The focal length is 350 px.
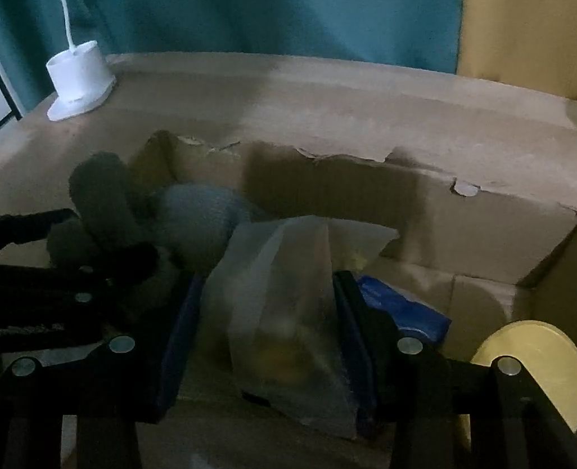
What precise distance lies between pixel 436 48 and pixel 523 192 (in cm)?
28.5

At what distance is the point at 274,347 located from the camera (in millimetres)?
97

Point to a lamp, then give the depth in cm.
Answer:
[78, 83], 38.7 cm

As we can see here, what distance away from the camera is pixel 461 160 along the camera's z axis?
0.853 ft

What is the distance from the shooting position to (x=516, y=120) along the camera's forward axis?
0.28m

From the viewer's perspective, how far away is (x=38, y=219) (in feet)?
0.63

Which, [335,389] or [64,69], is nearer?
[335,389]

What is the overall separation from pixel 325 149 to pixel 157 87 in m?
0.27

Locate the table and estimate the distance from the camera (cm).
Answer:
(382, 106), 32.3 cm

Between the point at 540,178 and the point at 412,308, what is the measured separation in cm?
18.1

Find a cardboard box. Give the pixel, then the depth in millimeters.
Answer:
(410, 213), 171 millimeters

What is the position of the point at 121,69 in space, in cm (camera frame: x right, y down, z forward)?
(-27.2, -26.4, 47.3)

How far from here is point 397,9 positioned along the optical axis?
0.31 m

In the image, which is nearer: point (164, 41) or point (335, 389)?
point (335, 389)

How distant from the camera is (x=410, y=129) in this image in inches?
11.54

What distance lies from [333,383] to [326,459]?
0.252 ft

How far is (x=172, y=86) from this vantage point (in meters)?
0.40

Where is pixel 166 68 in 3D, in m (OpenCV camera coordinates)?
(-0.177, -0.238, 0.442)

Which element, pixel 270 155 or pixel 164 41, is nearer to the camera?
pixel 270 155

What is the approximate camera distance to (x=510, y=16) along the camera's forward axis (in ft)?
0.84
